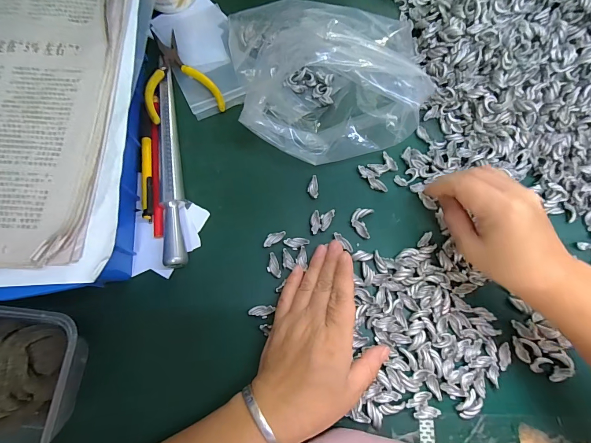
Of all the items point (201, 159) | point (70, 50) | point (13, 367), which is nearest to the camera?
point (13, 367)

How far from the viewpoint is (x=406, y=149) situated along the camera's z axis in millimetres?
361

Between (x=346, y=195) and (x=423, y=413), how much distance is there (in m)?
0.210

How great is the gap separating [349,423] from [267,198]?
0.722 ft

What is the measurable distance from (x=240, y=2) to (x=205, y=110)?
15.9cm

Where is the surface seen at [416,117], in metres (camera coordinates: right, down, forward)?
(0.109, -0.093, 0.297)

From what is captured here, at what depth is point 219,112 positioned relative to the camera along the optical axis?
36.1 centimetres

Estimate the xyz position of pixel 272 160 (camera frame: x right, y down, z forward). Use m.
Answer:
(-0.024, -0.065, 0.352)

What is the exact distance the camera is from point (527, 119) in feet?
1.160

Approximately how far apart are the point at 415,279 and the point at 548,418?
164 mm

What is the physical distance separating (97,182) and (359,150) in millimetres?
233

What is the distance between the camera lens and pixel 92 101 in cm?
24.6

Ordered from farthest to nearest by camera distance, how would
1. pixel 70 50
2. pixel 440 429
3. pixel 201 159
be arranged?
pixel 201 159 > pixel 440 429 > pixel 70 50

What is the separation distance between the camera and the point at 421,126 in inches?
14.69

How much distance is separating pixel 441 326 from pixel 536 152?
0.726 feet

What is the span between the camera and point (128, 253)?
12.01 inches

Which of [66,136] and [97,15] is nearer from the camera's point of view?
[66,136]

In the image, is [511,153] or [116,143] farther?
[511,153]

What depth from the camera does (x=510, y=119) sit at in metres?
0.357

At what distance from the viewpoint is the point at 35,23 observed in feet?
0.859

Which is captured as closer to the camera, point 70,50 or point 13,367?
point 13,367

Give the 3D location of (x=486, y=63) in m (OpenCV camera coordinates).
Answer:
(0.204, -0.168, 0.351)

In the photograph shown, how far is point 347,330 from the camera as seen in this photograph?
0.258m
